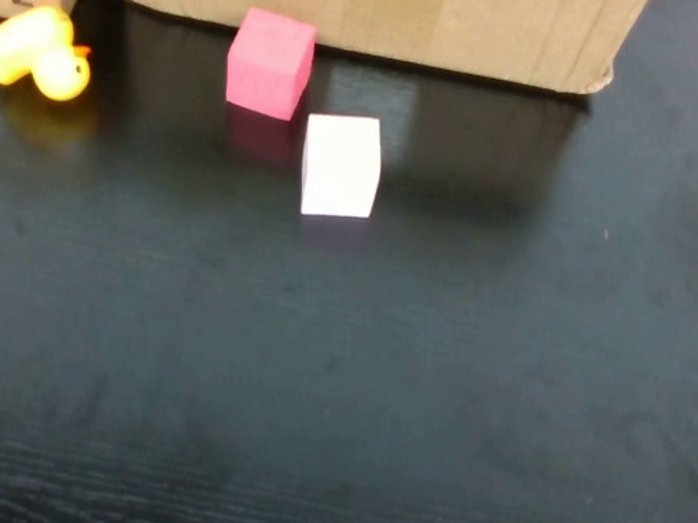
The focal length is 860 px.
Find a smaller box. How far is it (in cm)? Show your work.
Location: (342, 150)
Edges: (339, 216), (344, 116)
Size in the image = √((344 - 339)² + (216 - 116)²) = 100 px
True size ≈ 5.0 cm
Distance = focal length · true size / size in the image = 860 · 5.0 / 100 = 43.0 cm
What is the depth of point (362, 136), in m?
0.441
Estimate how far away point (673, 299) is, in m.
0.454
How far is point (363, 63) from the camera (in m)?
0.518
